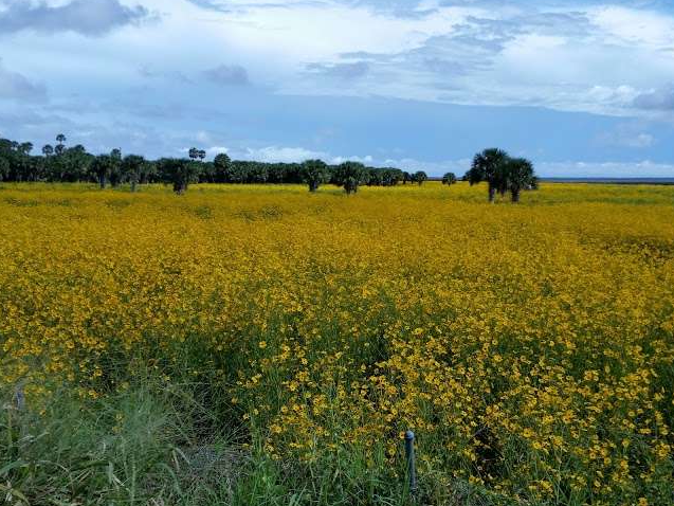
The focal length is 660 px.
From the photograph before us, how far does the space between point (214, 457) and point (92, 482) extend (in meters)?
1.24

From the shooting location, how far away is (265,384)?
639cm

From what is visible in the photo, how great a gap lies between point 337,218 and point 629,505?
2138cm

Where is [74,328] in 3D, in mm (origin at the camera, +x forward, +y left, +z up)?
(7683, 2956, -854)

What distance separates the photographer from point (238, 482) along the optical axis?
438cm

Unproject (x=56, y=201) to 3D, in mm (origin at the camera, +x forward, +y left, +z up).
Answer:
(36032, 14850, 2746)

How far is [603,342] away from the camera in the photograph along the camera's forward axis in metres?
7.07

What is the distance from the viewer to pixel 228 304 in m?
8.35

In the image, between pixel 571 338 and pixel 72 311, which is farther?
pixel 72 311

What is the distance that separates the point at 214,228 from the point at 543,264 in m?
10.8

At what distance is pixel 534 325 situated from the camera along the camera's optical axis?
7.67 meters

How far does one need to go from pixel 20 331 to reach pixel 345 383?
3950mm

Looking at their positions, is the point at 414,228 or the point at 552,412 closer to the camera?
the point at 552,412

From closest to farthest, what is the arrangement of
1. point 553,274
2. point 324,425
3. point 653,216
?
point 324,425
point 553,274
point 653,216

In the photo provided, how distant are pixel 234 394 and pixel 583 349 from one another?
372 cm

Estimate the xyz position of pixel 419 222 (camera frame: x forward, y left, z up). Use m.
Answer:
(22.93, -2.92, 1.06)

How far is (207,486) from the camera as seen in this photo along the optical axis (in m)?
4.63

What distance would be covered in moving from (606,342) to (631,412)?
202cm

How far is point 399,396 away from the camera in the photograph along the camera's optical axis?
623cm

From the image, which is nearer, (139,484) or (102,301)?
(139,484)

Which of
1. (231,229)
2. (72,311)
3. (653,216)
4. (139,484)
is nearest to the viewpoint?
(139,484)

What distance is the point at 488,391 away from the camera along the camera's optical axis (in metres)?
5.54

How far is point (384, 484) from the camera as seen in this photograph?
4469mm
